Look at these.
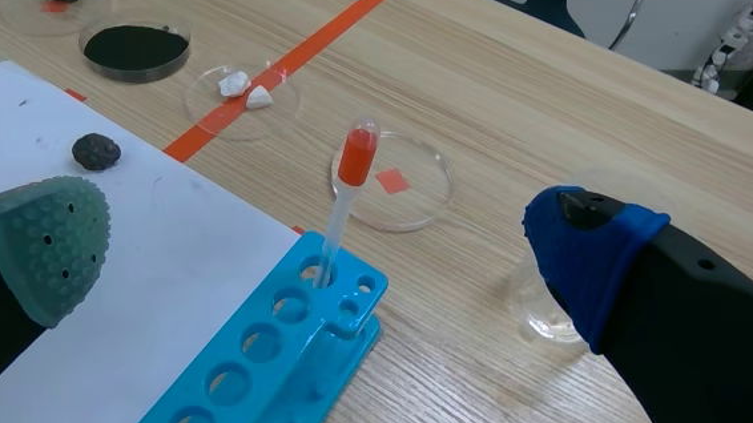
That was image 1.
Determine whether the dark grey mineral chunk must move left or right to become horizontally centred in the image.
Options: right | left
right

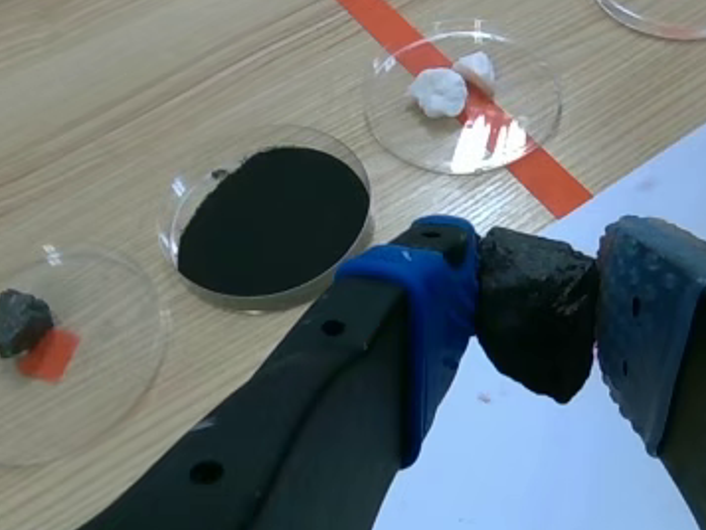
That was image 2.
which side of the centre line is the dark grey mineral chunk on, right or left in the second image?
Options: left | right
right

